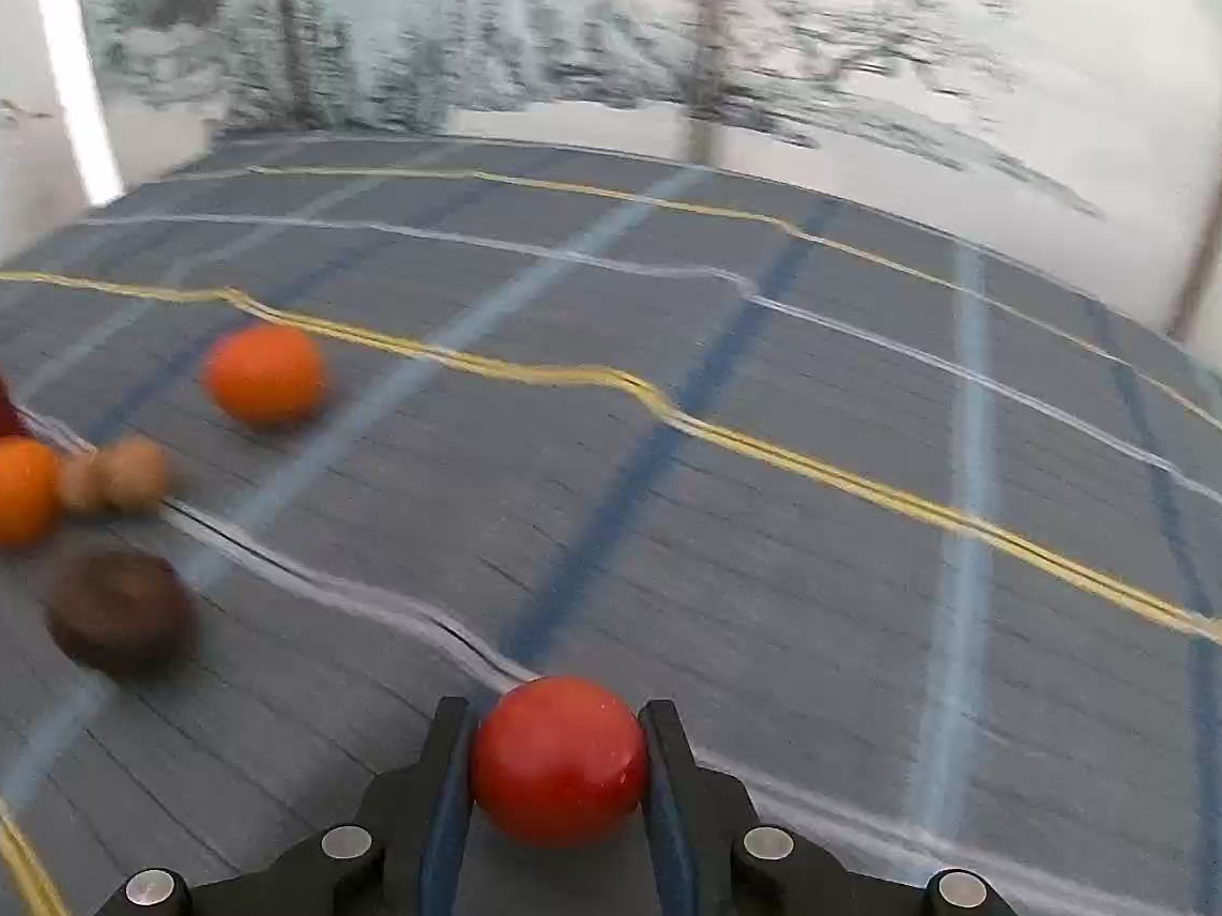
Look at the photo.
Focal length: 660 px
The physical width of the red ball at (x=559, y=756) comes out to 29 millimetres.
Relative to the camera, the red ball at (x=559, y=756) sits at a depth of 100 millimetres.
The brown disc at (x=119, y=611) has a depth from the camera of 136 millimetres.
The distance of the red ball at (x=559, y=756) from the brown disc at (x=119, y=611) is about 113 millimetres.
